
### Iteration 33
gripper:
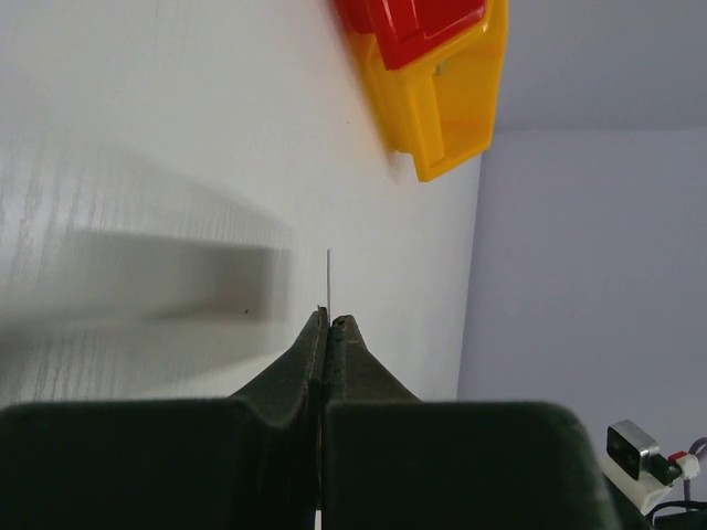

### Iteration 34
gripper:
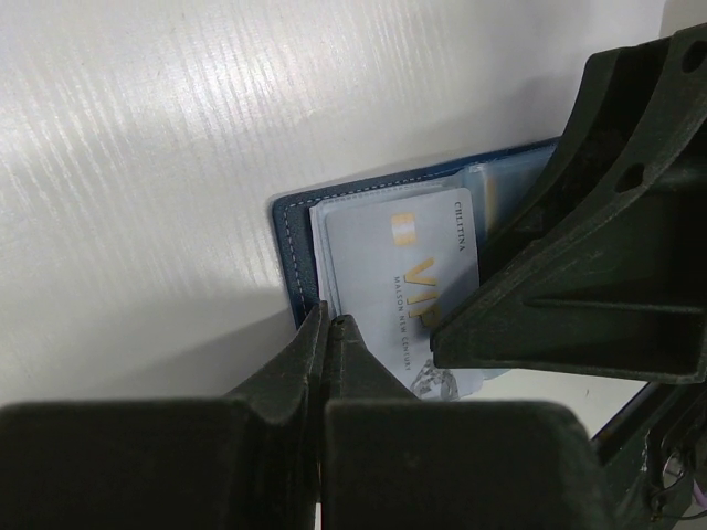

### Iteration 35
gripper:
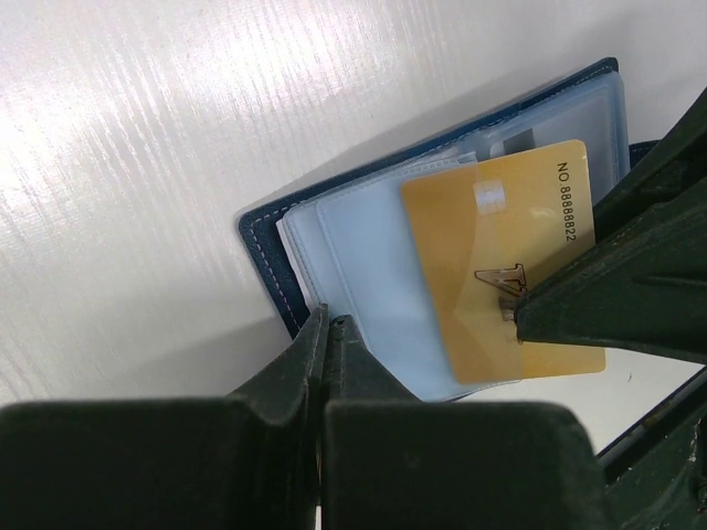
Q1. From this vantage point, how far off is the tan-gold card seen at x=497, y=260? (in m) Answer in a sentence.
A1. By my estimate, the tan-gold card seen at x=497, y=260 is 0.137 meters from the camera.

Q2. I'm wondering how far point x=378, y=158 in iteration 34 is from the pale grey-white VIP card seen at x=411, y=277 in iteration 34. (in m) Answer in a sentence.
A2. Measured point to point, the pale grey-white VIP card seen at x=411, y=277 in iteration 34 and point x=378, y=158 in iteration 34 are 0.045 meters apart.

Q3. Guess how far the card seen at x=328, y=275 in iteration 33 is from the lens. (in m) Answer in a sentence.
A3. In camera coordinates, the card seen at x=328, y=275 in iteration 33 has a depth of 0.270 meters.

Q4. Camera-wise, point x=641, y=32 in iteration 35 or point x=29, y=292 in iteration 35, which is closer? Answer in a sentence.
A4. In the depth comparison of point x=641, y=32 in iteration 35 and point x=29, y=292 in iteration 35, the closer one is point x=29, y=292 in iteration 35.

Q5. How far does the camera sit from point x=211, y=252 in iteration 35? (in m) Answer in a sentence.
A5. Point x=211, y=252 in iteration 35 lies at roughly 0.135 meters from the camera.

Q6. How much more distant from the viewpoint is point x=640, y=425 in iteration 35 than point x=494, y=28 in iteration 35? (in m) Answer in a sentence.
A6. The difference in camera distance, point x=640, y=425 in iteration 35 minus point x=494, y=28 in iteration 35, is 0.109 meters.

